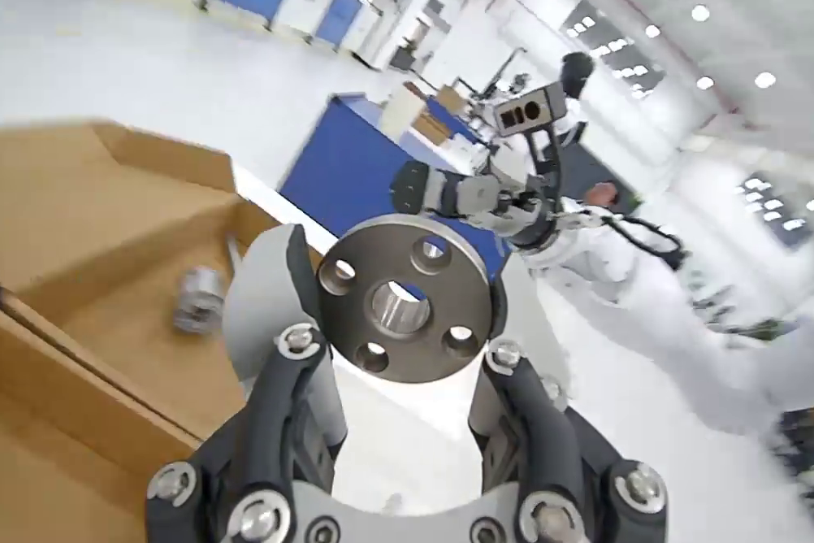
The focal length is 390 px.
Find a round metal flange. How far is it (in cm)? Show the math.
Location: (417, 318)
Edges: (404, 215), (404, 382)
Size in the image = 382 - 215 = 167 px
Actual size: about 5.5 cm
Depth = focal length * actual size / size in the image = 390 * 5.5 / 167 = 12.8 cm
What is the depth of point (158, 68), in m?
2.33
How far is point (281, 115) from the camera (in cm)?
302.0
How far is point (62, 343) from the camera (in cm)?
25.5
